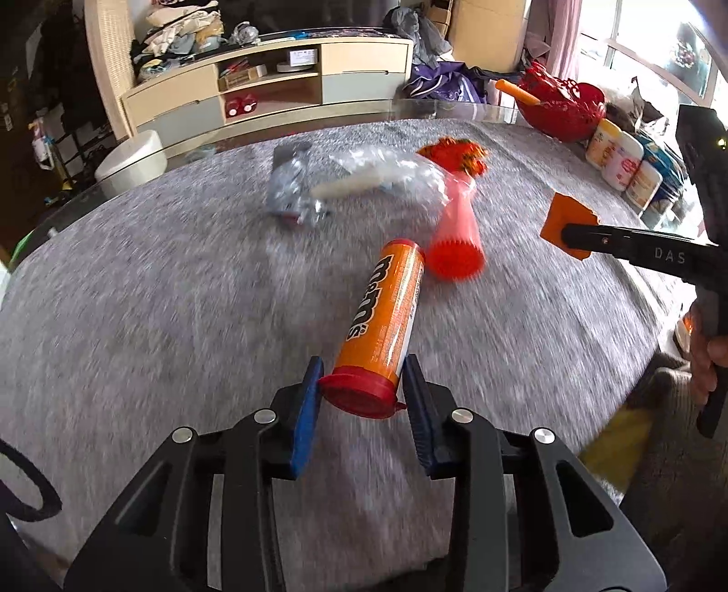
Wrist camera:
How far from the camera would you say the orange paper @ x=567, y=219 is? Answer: About 16 cm.
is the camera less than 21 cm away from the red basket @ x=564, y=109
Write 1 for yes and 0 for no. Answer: 0
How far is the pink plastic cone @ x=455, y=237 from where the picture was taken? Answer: About 15 cm.
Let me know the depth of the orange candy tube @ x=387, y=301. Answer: About 13 cm.
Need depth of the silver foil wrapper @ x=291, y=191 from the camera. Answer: About 19 cm.
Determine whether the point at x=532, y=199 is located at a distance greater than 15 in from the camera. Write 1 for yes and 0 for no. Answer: 0
